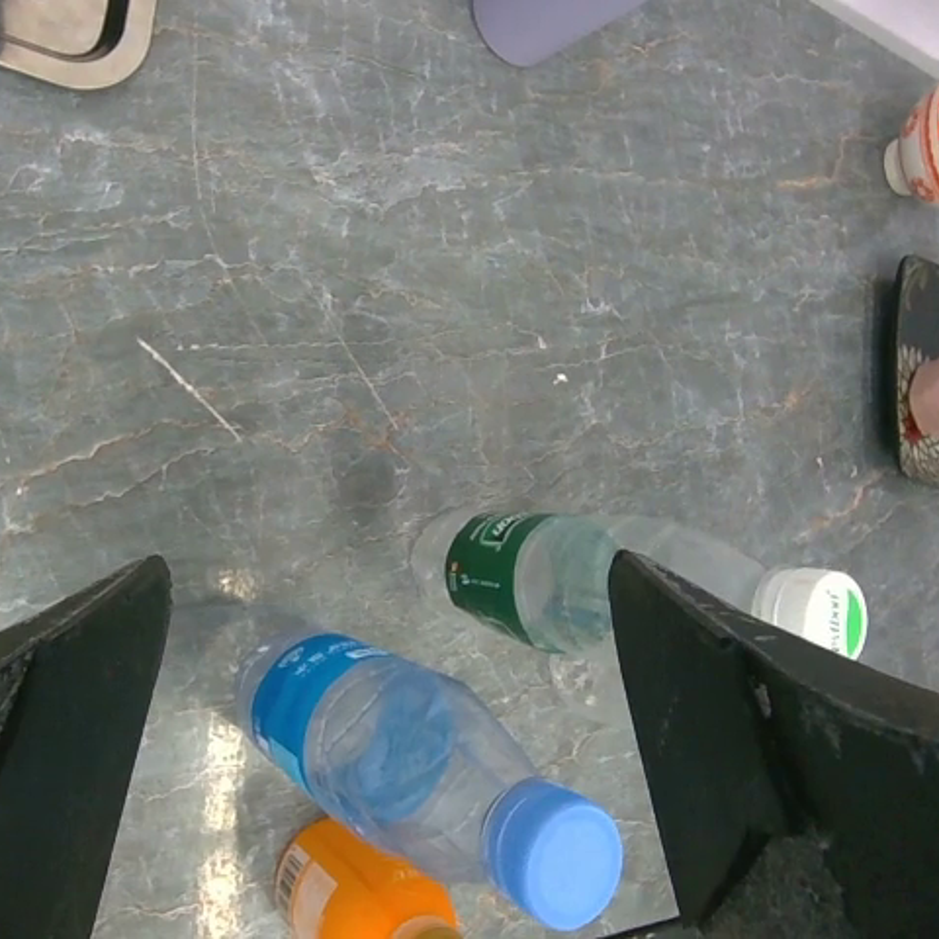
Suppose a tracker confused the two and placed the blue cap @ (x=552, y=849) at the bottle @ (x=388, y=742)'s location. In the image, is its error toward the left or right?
left

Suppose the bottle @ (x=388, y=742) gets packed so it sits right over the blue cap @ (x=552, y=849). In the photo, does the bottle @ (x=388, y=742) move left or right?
right

